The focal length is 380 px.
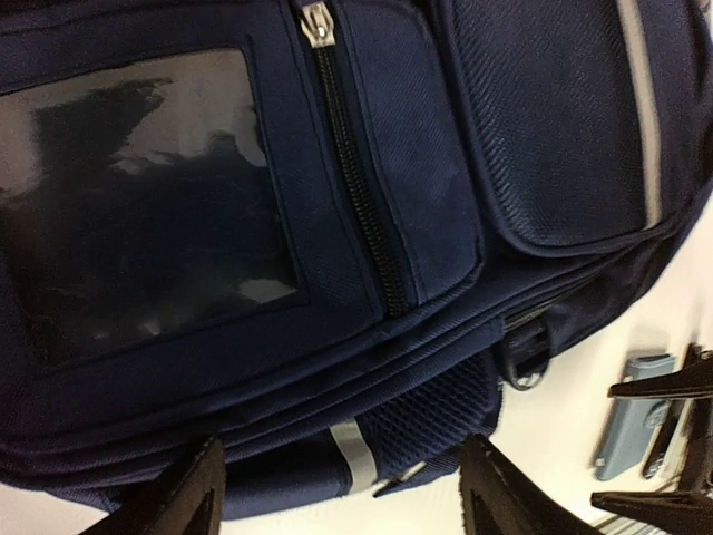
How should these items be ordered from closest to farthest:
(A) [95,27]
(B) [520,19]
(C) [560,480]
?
1. (A) [95,27]
2. (B) [520,19]
3. (C) [560,480]

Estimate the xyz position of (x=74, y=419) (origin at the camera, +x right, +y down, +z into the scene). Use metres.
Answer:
(-0.088, 0.052, 0.094)

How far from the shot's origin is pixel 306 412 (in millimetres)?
119

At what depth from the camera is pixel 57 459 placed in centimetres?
8.7

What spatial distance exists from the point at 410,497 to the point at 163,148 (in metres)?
0.226

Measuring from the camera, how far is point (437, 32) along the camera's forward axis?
115mm

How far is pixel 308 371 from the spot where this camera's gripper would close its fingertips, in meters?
0.032

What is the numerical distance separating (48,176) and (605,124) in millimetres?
210

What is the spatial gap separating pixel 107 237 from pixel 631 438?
0.365 meters

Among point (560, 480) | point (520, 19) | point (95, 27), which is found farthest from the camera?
point (560, 480)

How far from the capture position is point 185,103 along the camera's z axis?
10.2cm

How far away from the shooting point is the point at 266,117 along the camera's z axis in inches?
4.34

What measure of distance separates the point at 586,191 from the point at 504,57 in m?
0.064

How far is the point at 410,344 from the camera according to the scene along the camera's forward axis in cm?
12.9

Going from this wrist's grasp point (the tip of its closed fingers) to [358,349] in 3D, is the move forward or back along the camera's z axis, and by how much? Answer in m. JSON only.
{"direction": "forward", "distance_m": 0.031}

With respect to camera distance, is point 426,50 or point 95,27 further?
point 426,50

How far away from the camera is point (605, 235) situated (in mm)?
139

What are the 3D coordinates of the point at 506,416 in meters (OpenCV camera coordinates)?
(0.099, 0.096, 0.208)

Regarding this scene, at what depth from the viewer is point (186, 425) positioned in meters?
0.107

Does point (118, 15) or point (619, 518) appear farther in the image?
point (619, 518)

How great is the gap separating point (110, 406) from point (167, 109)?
3.74 inches

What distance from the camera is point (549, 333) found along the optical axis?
166 mm

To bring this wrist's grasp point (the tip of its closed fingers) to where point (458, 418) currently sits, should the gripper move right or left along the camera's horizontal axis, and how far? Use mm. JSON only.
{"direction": "right", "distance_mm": 46}

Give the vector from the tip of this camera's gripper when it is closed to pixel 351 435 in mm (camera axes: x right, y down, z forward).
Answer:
(1, 14, 40)

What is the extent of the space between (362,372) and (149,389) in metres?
0.071

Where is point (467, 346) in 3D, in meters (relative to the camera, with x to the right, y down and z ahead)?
(0.046, 0.033, 0.138)
